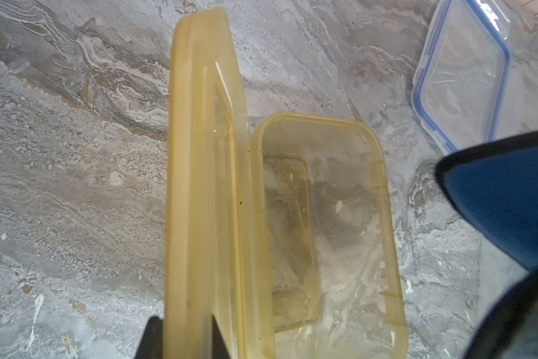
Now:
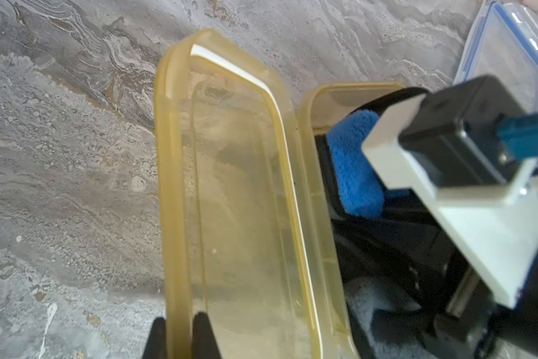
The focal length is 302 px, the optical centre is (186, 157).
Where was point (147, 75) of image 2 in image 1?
[120, 73]
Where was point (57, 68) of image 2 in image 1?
[32, 71]
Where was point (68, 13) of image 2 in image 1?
[40, 16]
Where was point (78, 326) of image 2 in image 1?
[65, 314]
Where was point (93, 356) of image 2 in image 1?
[80, 340]
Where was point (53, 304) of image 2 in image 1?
[40, 295]
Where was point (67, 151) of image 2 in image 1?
[46, 151]
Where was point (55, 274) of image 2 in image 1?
[40, 267]
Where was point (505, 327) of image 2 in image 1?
moved
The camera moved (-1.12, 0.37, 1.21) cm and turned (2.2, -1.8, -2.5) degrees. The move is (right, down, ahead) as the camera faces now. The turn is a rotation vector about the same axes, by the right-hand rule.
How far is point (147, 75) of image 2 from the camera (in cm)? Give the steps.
Same point in image 1: (120, 73)
Lens distortion: small
With the camera's turn undone = (120, 73) rotated by (-2.2, 1.8, 2.5) degrees = (134, 83)
Disparity in x = 134 - 147 = -13 px
Pixels from centre = 134 - 186 = -52 px
Depth = (focal length · move right - pixels from centre · move ahead) / disparity = (302 · (-1.12) - (-52) · 1.21) / (-13) = (-338.24 - (-62.92)) / (-13) = -275.32 / (-13) = 21.2 cm
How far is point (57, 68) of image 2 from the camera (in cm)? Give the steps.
Same point in image 1: (32, 71)
Lens distortion: small
With the camera's turn undone = (32, 71) rotated by (-2.2, 1.8, 2.5) degrees = (49, 78)
Disparity in y = 78 - 68 = 10 px
Pixels from centre = 78 - 157 = -79 px
Depth = (focal length · move down - pixels from centre · move ahead) / disparity = (302 · 0.37 - (-79) · 1.21) / 10 = (111.74 - (-95.59)) / 10 = 207.33 / 10 = 20.7 cm
